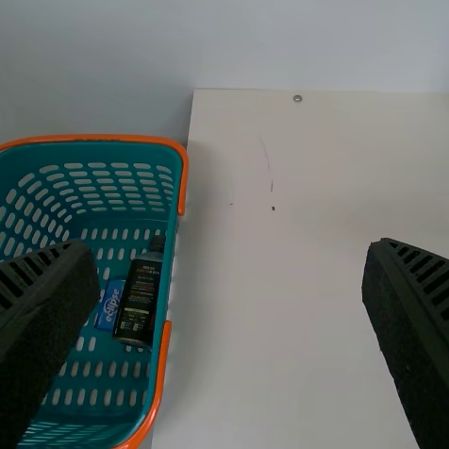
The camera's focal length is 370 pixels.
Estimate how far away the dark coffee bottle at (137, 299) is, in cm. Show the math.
True size ~ 13.0 cm
Opposite edges: (132, 342), (143, 253)
Size in pixels = sqrt((143 - 132)**2 + (342 - 253)**2) = 90 px
Depth = focal length * true size / size in pixels = 370 * 13.0 / 90 = 53.4 cm
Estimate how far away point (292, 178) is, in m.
0.527
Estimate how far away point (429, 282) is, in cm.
9.2
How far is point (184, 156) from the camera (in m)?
0.471
